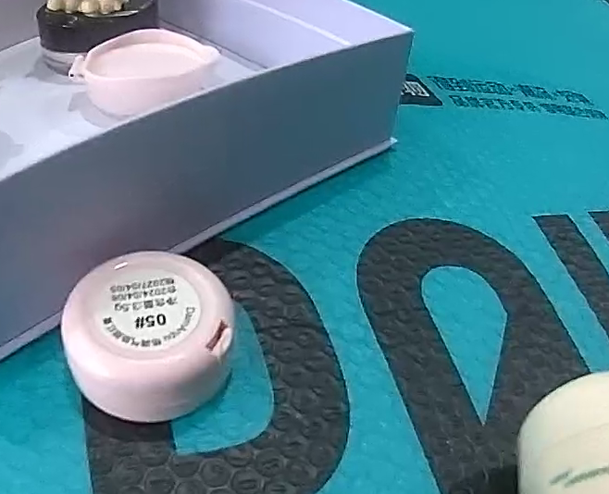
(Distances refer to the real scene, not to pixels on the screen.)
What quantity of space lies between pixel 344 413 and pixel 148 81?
16.1 centimetres

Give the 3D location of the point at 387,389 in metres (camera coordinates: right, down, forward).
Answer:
(0.026, 0.043, 0.172)

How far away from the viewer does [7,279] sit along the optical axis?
0.143 metres

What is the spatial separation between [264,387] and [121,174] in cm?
7.5

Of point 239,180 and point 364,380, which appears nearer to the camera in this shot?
point 364,380

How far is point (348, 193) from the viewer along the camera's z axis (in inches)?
9.22

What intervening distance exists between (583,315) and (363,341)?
0.329ft

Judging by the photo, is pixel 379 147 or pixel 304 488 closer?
pixel 304 488

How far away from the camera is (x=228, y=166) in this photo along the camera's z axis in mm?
188

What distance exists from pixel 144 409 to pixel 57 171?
68 millimetres

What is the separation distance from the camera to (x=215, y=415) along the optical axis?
15.5 cm

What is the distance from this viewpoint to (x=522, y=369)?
0.188 metres

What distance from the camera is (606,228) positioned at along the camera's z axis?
259 millimetres

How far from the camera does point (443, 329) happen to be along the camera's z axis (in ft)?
0.636

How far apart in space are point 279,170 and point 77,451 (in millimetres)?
122

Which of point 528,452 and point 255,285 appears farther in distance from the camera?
point 255,285

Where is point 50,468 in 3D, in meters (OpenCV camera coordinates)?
(-0.068, 0.058, 0.134)

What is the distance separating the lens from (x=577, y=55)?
1.418ft

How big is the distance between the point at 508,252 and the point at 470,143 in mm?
77

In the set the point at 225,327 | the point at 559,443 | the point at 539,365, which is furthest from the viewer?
the point at 539,365

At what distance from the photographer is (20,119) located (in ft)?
0.803

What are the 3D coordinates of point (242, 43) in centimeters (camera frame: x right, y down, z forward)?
(-3.0, -11.2, 29.7)

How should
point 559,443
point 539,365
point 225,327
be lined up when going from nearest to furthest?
point 559,443
point 225,327
point 539,365
